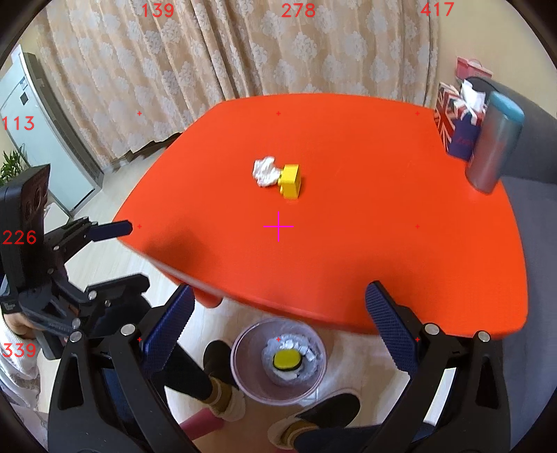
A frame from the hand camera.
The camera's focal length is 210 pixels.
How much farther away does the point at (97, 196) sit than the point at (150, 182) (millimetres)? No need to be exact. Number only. 1089
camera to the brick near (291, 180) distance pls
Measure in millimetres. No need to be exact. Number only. 266
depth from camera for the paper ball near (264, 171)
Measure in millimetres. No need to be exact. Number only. 291
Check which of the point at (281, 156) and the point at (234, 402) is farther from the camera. point at (234, 402)
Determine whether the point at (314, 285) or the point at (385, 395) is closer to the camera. point at (314, 285)
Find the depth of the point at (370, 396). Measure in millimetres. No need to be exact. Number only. 441
